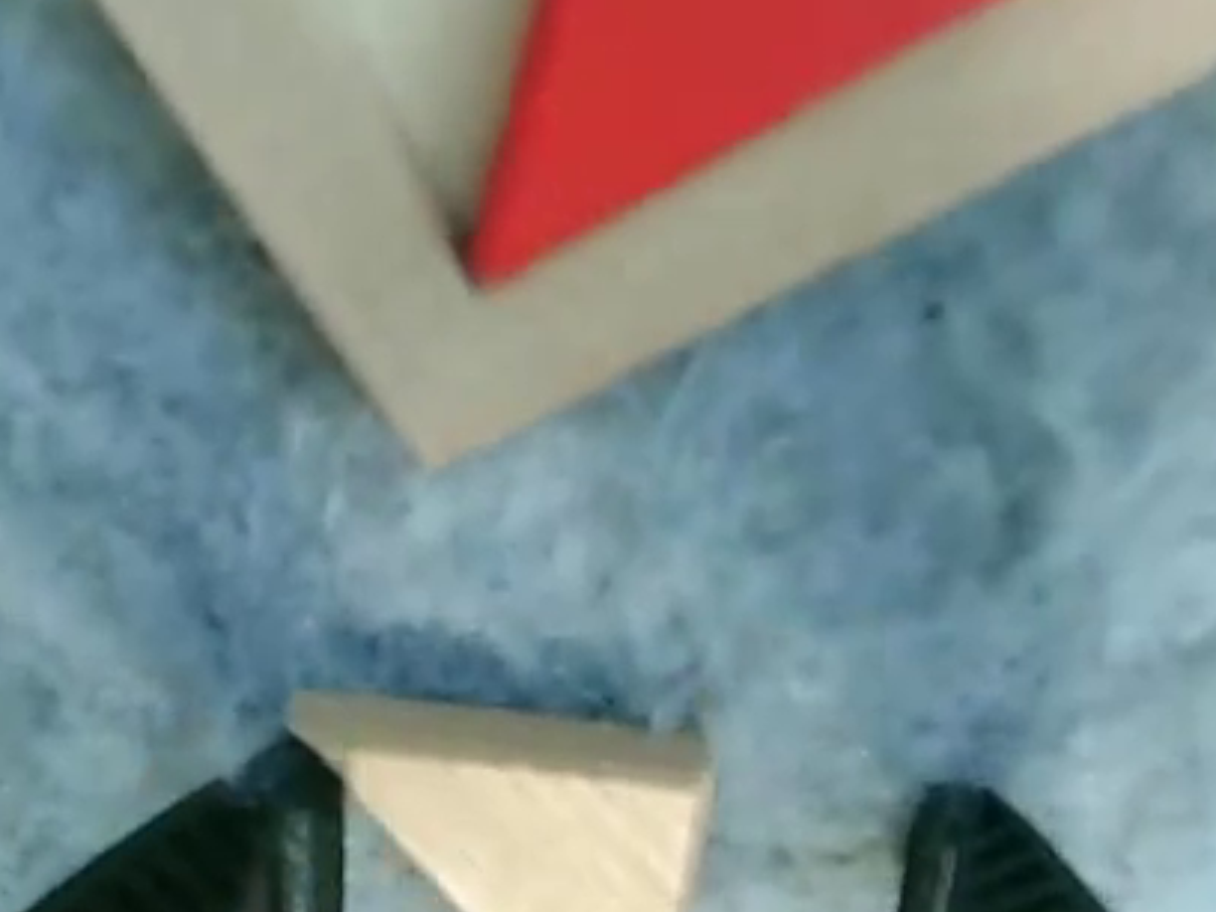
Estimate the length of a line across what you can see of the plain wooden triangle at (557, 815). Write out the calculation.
Real size ≈ 2.1 cm
Opposite edges: (458, 908), (650, 730)
Size in pixels = √((650 - 458)² + (908 - 730)²) = 262 px
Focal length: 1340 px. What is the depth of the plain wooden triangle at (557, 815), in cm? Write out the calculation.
Depth = focal length × real size / size in pixels = 1340 × 2.1 / 262 = 10.7 cm
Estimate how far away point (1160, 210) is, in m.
0.088
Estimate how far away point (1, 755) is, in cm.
12.0
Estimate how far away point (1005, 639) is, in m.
0.105
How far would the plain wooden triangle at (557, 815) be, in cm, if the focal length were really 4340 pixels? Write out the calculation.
Depth = focal length × real size / size in pixels = 4340 × 2.1 / 262 = 34.8 cm
